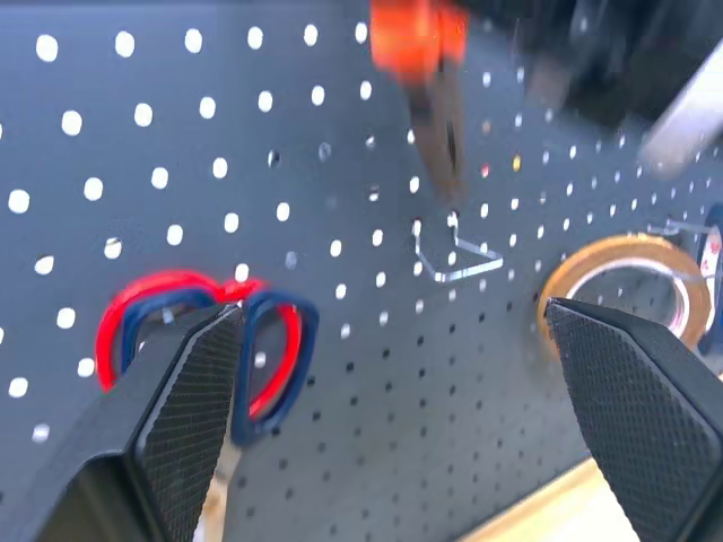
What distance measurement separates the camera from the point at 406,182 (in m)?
0.217

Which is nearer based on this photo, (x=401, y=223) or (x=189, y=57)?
(x=189, y=57)

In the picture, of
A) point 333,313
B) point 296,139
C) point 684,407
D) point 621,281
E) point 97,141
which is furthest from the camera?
point 621,281

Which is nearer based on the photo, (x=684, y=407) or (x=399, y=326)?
(x=684, y=407)

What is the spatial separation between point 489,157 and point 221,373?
0.191m

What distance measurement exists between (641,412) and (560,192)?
219mm

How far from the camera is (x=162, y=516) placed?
6.2 centimetres

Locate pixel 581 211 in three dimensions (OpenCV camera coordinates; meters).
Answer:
(0.138, -0.039, 0.277)

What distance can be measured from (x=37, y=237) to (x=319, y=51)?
12.9 cm

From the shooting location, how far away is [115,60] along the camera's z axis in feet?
0.498

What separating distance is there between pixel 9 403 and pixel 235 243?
4.24 inches

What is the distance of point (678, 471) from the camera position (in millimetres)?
63

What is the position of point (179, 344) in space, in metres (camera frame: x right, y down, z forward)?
(-0.031, 0.012, 0.075)

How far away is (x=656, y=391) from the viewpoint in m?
0.067

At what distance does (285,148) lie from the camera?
0.615 feet

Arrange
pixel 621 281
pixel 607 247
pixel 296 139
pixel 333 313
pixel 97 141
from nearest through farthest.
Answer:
pixel 97 141 < pixel 296 139 < pixel 333 313 < pixel 607 247 < pixel 621 281

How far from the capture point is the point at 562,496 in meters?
0.367

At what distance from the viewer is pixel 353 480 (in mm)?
275

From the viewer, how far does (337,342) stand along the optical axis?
0.230 m

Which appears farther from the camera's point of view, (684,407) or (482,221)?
(482,221)

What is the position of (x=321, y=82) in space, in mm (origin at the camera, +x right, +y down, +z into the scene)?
(-17, -80, 186)

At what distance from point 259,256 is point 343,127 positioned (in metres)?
0.069

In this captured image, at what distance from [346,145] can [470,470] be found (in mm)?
253
